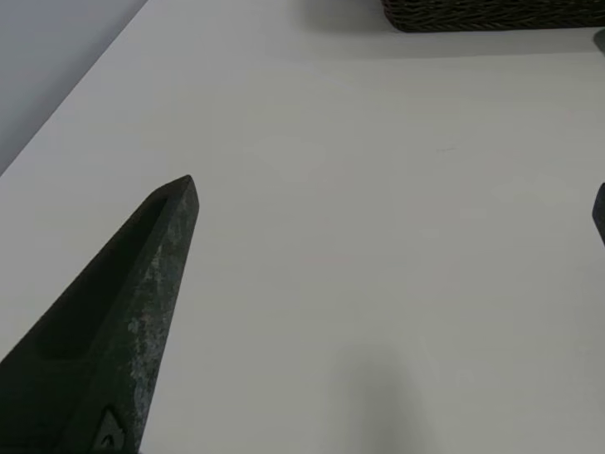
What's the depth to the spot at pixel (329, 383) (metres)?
~0.210 metres

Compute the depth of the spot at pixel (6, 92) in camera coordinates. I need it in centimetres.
~37.7 centimetres

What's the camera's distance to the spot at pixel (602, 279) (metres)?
~0.231 metres

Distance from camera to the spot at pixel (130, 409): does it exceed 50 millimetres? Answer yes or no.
yes

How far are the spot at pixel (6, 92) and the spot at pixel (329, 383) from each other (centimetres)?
~30.8 centimetres

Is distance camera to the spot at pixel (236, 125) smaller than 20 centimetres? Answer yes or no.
no

